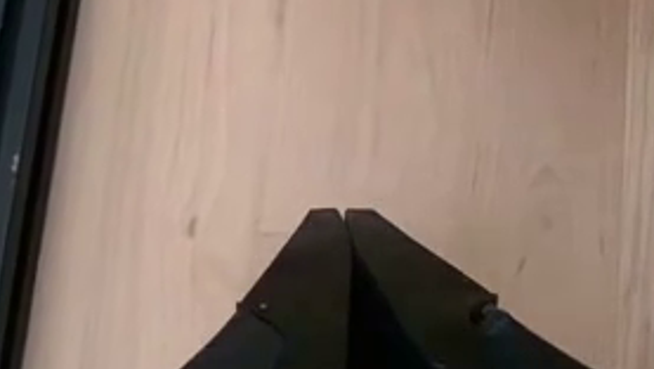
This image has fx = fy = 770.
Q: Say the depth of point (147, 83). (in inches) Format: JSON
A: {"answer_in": 8.7}
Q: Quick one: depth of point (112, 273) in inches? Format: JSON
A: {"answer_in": 8.5}
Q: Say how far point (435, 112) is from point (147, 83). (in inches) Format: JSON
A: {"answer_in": 3.3}
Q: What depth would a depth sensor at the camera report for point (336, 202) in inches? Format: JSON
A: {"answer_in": 8.3}
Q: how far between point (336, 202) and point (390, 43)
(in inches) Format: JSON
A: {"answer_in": 1.8}
